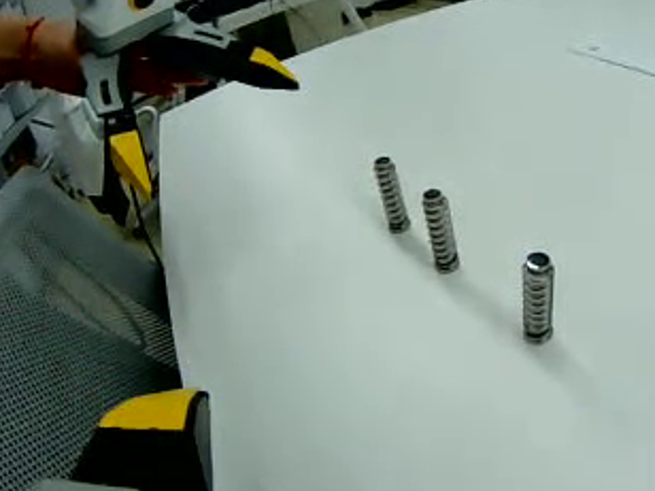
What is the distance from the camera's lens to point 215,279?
362 mm

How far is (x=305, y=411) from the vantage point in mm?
242

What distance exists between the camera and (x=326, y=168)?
44.5 centimetres

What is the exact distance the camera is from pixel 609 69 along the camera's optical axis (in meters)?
0.448

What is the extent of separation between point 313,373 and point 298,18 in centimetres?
294.1

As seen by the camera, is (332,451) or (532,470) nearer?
(532,470)

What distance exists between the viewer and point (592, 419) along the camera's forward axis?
0.177 metres

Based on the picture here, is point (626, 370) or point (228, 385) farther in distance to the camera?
point (228, 385)

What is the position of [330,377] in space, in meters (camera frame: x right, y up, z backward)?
(-0.001, -0.077, -0.255)

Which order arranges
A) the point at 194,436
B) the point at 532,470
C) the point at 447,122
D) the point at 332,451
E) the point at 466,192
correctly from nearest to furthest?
the point at 194,436, the point at 532,470, the point at 332,451, the point at 466,192, the point at 447,122

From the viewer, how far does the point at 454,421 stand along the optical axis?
0.682 ft

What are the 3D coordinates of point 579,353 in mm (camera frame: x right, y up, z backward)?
(129, -62, -206)

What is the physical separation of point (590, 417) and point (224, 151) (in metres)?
0.510

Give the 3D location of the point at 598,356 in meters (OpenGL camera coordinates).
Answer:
(0.138, -0.063, -0.201)

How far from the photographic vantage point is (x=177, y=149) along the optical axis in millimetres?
632

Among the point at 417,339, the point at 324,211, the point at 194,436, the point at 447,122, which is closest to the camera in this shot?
the point at 194,436

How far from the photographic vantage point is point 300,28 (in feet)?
9.125

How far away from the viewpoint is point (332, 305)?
29.9 centimetres

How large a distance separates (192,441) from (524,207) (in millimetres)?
289

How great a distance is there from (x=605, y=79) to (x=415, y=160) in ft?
0.875

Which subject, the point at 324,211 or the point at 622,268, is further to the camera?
the point at 324,211

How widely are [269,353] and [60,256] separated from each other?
19.8 centimetres

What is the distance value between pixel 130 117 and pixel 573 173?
35.9 cm
